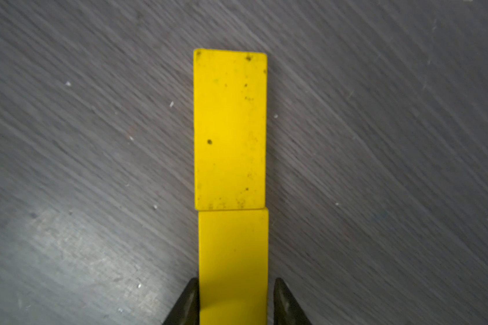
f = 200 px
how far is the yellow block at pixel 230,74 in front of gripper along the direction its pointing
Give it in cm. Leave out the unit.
2.3
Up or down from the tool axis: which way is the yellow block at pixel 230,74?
up
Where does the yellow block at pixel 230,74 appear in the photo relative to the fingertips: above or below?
above
